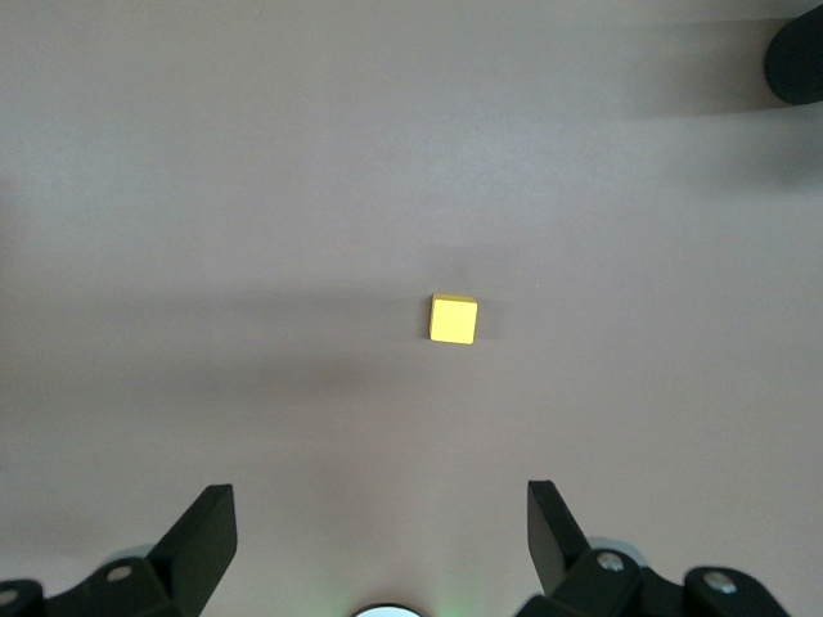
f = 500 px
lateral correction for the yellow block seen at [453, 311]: right
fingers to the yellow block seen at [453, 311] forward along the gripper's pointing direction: 41.7 cm
